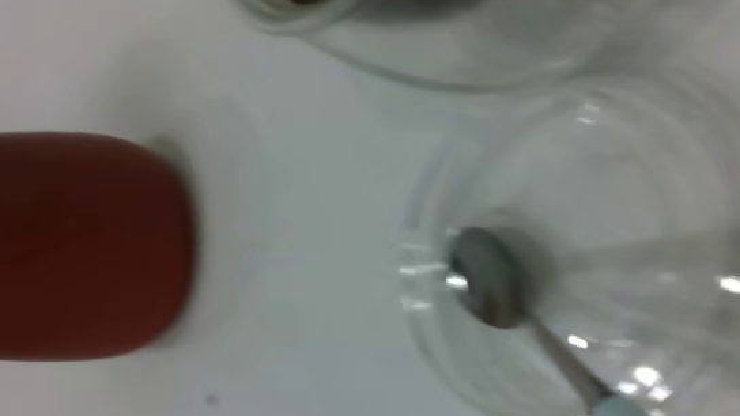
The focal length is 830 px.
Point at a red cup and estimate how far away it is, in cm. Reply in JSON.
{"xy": [71, 244], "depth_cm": 29.6}
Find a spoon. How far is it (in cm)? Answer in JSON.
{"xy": [491, 280], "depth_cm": 20.9}
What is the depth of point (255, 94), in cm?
29.9
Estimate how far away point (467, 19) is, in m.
0.220
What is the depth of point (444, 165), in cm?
22.8
